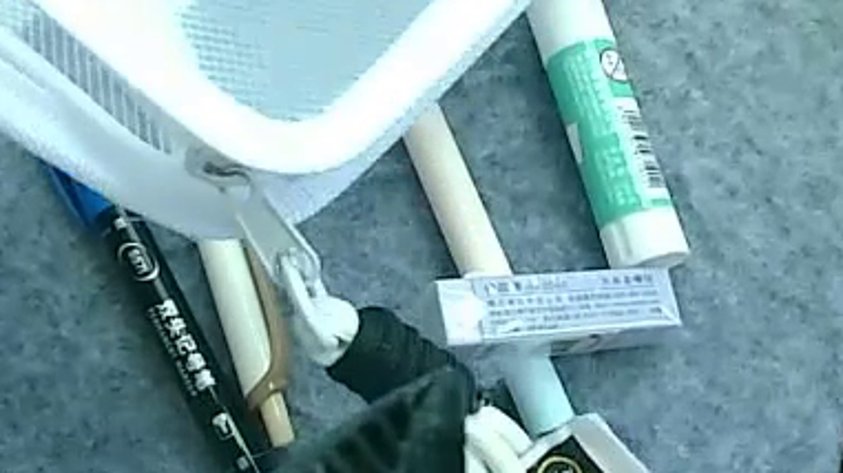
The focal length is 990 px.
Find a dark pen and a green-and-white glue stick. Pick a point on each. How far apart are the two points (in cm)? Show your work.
Dark pen: at (175, 334), depth: about 23.3 cm
Green-and-white glue stick: at (607, 124), depth: about 24.8 cm
Gap in the image plane: about 11.4 cm
Depth gap = 24.8 - 23.3 = 1.5 cm
Total distance = sqrt(gap in the image plane^2 + depth gap^2) = sqrt(11.4^2 + 1.5^2) = 11.5 cm
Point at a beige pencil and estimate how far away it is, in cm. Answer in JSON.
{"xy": [452, 195], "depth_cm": 24.6}
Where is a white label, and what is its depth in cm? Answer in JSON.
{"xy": [558, 306], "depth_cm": 22.8}
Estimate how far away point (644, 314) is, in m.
0.236
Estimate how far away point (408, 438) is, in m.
0.114
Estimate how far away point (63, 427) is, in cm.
23.3
